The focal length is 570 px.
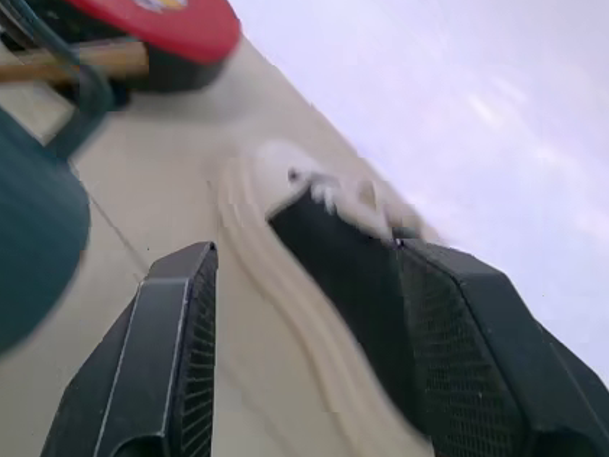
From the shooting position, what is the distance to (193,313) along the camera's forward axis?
73 millimetres

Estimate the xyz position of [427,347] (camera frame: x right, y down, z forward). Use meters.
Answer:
(0.019, 0.018, 0.089)

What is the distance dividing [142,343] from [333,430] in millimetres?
281

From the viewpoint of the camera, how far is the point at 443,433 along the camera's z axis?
82mm

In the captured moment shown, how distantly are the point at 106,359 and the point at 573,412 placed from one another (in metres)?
0.052

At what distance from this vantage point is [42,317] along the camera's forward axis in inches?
6.02

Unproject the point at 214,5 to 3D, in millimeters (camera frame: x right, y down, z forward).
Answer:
(-75, -187, 471)

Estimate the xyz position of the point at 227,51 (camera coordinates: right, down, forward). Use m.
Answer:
(-0.059, -0.135, 0.431)

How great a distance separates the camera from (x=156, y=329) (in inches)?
2.71

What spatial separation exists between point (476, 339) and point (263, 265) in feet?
0.987

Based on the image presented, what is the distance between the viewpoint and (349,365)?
33.0 centimetres

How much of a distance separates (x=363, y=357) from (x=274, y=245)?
0.092 m

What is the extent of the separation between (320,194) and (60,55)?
239mm

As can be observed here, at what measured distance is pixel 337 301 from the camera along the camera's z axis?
350mm

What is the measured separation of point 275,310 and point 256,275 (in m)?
0.025

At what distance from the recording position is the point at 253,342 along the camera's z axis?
1.141ft

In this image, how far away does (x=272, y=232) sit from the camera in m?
0.373

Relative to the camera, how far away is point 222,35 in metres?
0.437
